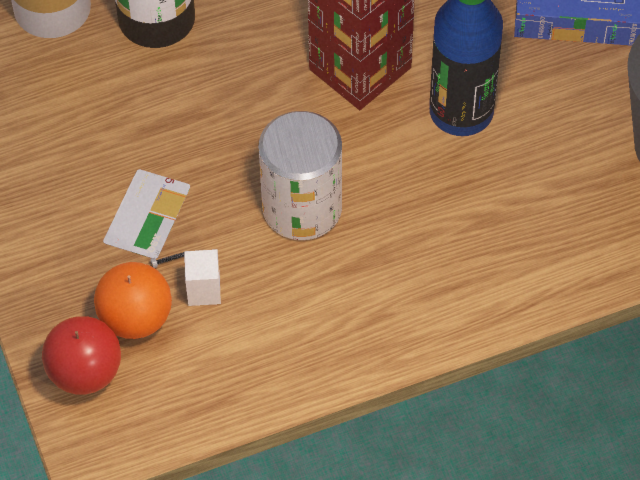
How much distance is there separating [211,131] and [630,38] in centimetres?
41.5

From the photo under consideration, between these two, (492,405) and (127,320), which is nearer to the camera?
(127,320)

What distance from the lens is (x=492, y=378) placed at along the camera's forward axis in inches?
110.69

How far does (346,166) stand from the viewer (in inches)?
79.47

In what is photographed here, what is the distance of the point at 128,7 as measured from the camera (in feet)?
6.717

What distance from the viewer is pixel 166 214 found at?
6.534 ft

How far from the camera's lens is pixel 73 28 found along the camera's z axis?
2099mm

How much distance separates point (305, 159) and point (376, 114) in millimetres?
178

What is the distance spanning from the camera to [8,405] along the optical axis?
2.797m

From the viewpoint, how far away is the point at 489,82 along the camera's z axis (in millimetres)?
1974

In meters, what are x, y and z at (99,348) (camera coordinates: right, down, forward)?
(-0.190, 0.094, 1.854)

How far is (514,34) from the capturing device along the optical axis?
2.091m

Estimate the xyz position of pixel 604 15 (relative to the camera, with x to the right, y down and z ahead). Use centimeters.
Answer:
(27.3, -21.5, 206.1)

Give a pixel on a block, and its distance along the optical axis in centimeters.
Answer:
[202,277], 190.3 centimeters

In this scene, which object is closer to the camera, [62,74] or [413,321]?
[413,321]

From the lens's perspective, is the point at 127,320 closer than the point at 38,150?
Yes

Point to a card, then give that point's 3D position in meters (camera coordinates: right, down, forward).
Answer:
[147, 214], at (-0.160, -0.024, 1.992)

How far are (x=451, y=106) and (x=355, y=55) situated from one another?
0.334 feet

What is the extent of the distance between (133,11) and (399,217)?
1.066ft
